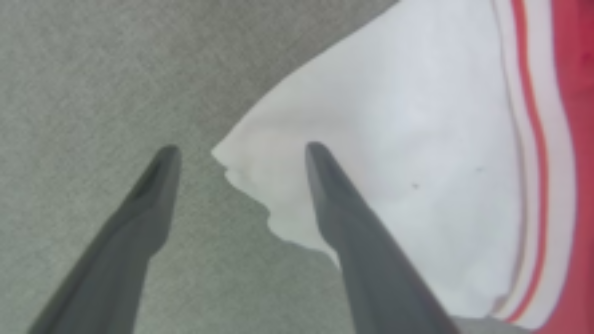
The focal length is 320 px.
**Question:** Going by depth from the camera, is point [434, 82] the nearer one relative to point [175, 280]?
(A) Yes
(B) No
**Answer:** A

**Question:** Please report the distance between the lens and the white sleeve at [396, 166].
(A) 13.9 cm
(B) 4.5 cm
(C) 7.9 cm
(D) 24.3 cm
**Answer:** A

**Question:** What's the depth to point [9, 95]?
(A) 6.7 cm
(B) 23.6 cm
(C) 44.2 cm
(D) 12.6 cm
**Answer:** D

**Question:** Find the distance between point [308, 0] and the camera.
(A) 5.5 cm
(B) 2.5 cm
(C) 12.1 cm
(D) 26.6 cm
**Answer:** C

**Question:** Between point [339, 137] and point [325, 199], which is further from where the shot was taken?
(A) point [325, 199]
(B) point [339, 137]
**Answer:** B

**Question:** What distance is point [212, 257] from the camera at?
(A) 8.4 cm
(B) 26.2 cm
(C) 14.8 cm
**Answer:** C

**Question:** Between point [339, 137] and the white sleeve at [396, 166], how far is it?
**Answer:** 2.7 cm

